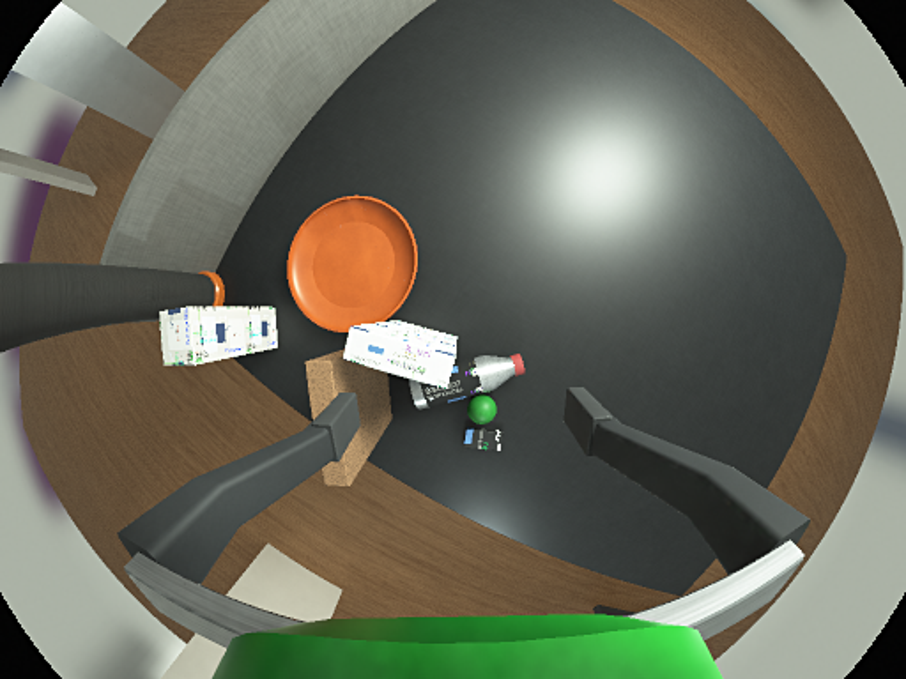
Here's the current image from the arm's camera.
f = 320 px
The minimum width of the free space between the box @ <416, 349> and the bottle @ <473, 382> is 9 mm.
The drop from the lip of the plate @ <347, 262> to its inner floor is 19 mm.
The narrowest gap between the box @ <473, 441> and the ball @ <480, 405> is 19 mm.
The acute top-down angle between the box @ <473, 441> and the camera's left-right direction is 8 deg.
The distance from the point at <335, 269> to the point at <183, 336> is 252 mm.
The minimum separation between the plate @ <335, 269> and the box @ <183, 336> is 49 mm.
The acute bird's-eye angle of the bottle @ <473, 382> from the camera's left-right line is 15 deg.
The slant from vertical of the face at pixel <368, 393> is 0 deg.
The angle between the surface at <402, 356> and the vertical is 90 deg.
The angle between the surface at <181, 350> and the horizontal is 0 deg.
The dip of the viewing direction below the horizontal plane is 85 deg.
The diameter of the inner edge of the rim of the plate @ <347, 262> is 202 mm.
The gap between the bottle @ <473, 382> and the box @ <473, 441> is 56 mm.
